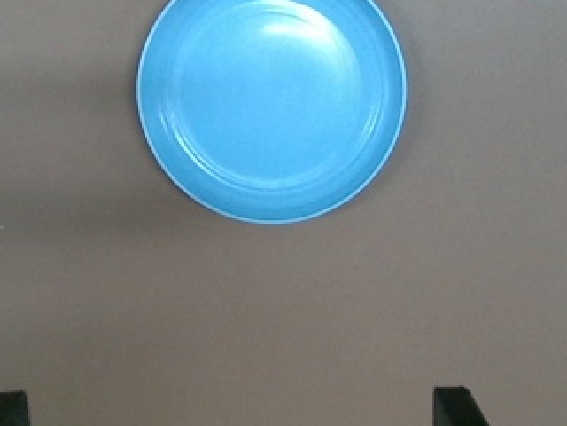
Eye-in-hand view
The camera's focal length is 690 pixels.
| point column 341, row 320 observed depth | 22.8 inches |
| range to point column 401, row 213 | 21.7 inches |
| straight-line distance point column 341, row 320 to point column 351, row 134 | 6.3 inches |
| point column 362, row 254 z-depth | 22.1 inches |
| point column 351, row 134 observed depth | 20.5 inches |
| point column 268, row 4 to point column 537, row 256 straight line | 11.6 inches |
| point column 401, row 213 / point column 362, row 254 distance | 1.8 inches |
